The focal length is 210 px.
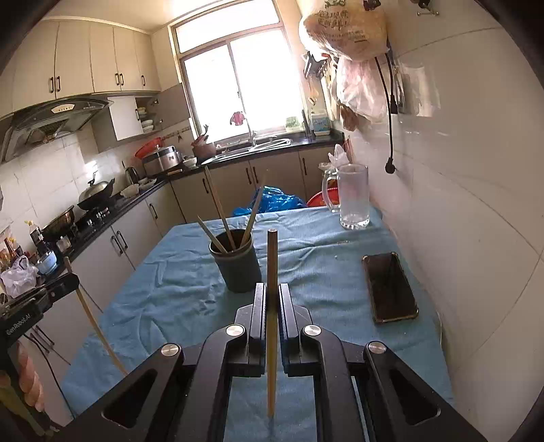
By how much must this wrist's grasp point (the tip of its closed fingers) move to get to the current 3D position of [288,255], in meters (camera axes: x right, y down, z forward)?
(0.045, 0.009, 0.333)

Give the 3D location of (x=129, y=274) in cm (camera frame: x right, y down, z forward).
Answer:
(-88.3, 25.2, 109.8)

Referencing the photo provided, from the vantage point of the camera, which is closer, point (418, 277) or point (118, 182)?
point (418, 277)

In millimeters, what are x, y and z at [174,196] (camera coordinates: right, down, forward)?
(-816, -333, 1671)

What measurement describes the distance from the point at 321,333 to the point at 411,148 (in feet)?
1.96

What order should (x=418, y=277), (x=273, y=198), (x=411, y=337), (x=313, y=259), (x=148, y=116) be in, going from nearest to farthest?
1. (x=411, y=337)
2. (x=313, y=259)
3. (x=418, y=277)
4. (x=273, y=198)
5. (x=148, y=116)

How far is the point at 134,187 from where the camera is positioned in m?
1.36

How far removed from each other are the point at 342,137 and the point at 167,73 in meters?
1.89

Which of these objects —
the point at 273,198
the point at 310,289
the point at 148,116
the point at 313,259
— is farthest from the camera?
the point at 148,116

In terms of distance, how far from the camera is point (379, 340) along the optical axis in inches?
9.56

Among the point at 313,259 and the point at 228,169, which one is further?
the point at 228,169

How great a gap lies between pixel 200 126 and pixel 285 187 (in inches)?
48.35

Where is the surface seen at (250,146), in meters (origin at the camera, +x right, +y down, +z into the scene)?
(-0.165, -0.811, 1.798)

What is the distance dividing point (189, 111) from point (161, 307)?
2.05m

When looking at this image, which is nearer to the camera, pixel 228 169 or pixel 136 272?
pixel 136 272

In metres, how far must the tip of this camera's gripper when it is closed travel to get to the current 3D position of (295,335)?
0.06

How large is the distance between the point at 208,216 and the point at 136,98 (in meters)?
1.47

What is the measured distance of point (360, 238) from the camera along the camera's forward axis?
45.6cm

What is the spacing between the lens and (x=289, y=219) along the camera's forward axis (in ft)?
2.00

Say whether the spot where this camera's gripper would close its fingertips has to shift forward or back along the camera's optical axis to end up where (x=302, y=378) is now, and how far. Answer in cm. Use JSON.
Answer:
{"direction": "forward", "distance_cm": 9.7}

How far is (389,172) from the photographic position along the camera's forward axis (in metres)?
0.59

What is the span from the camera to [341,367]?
0.05m

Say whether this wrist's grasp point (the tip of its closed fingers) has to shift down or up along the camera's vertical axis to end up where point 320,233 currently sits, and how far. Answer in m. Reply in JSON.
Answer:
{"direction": "up", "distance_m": 0.039}

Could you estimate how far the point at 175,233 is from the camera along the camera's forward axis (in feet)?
2.27

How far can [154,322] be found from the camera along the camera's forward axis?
13.93 inches

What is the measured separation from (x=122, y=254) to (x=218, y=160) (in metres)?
1.00

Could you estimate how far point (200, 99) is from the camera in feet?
5.81
